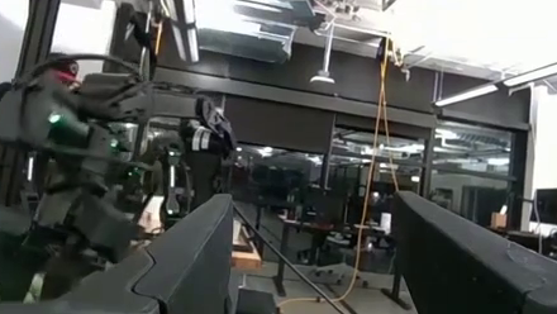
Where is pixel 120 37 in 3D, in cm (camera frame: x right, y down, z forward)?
(-123.1, -93.6, 318.2)

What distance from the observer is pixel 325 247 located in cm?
467.2

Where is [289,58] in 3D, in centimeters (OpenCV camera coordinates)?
(12.8, -115.8, 481.0)

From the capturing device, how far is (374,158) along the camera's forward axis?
15.650 ft

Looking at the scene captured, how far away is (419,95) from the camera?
494.5 centimetres

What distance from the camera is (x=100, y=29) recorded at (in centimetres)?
369.0

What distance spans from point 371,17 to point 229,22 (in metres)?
1.397

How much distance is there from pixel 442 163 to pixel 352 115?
1.227m

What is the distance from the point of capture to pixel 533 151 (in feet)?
15.535

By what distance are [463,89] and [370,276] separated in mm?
2532

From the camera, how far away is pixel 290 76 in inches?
187.99

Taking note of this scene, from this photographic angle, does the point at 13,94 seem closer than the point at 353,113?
Yes

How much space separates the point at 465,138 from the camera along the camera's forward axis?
16.256 ft

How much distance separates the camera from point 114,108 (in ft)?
1.422

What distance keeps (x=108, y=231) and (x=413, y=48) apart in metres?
4.618

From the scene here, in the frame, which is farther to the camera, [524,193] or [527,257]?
[524,193]

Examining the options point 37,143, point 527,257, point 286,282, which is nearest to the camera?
point 527,257

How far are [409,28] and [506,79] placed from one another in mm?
1261

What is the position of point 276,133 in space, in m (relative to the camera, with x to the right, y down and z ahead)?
(-0.020, -0.270, 4.674)

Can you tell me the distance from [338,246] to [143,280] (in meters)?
4.792

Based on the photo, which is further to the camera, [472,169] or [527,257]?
[472,169]

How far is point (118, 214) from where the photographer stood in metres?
0.419

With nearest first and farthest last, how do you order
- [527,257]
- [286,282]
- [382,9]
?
1. [527,257]
2. [382,9]
3. [286,282]
